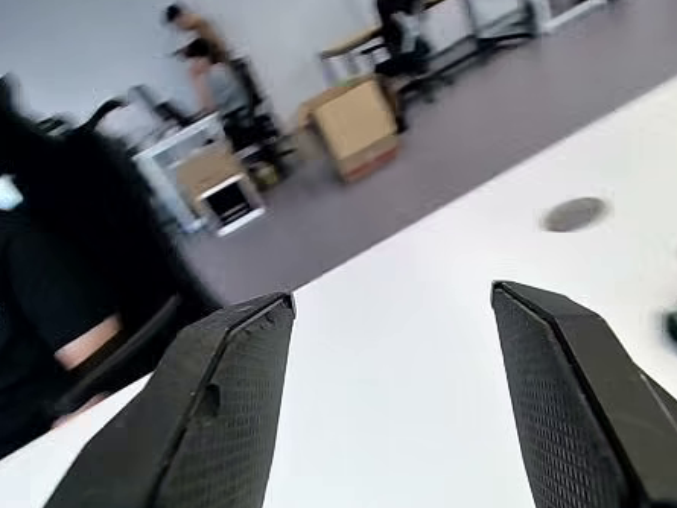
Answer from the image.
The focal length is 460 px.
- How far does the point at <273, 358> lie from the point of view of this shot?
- 8.8 cm
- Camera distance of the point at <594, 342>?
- 6.5 cm
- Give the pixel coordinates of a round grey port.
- <574, 212>
